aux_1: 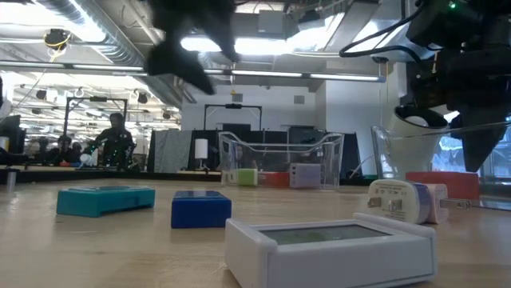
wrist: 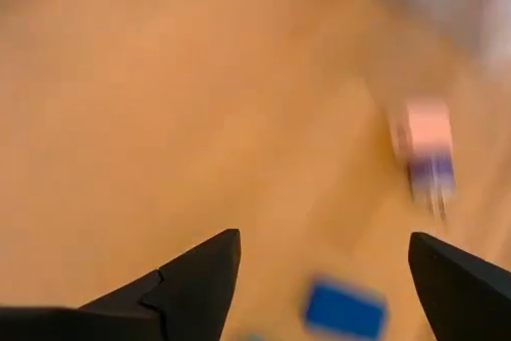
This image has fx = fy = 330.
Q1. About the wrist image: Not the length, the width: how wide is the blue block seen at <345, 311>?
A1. 4.0 cm wide.

